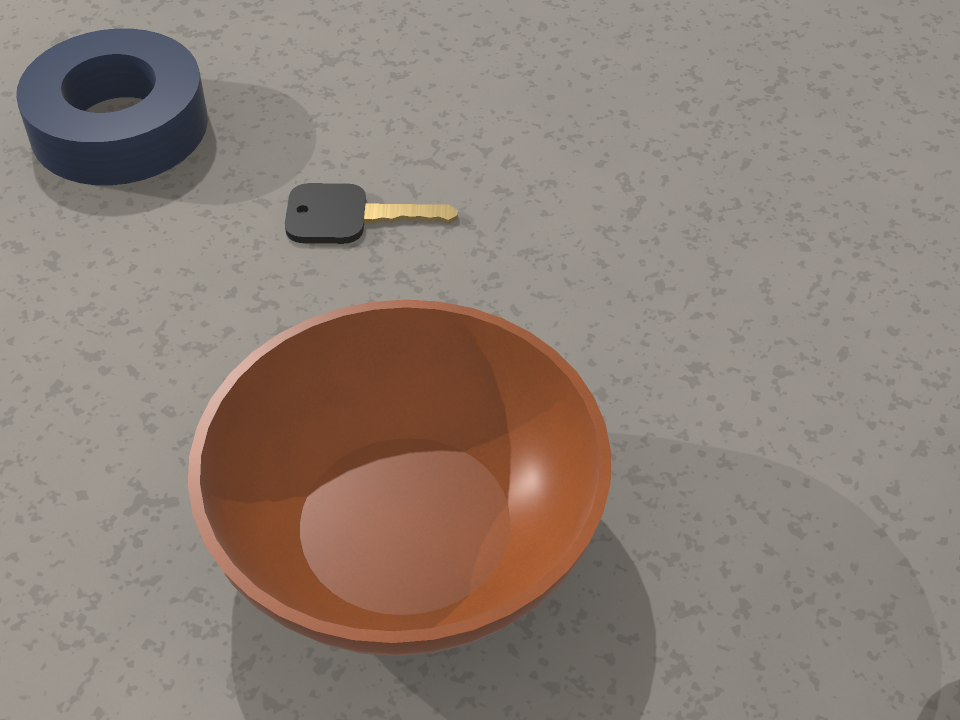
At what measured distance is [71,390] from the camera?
0.41m

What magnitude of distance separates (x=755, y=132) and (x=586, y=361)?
124mm

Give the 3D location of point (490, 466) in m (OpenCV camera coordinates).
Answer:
(0.003, 0.030, 0.381)

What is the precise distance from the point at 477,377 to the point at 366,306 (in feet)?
0.12

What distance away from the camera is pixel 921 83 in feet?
1.64

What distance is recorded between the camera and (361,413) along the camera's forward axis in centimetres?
38.8

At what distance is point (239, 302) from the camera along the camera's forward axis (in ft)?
1.40

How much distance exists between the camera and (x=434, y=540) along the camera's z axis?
366mm

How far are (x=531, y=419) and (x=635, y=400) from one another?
1.60 inches

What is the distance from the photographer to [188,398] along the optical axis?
15.86 inches

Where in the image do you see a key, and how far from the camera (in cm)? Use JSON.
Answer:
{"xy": [347, 213], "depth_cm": 45.0}

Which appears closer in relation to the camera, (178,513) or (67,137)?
(178,513)

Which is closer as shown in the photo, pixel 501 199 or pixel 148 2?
pixel 501 199

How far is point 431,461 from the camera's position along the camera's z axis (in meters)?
0.38

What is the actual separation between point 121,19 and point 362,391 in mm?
220

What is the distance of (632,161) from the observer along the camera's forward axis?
18.55 inches

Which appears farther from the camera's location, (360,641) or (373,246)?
(373,246)

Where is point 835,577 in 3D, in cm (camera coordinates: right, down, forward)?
(9.5, 5.8, 36.4)
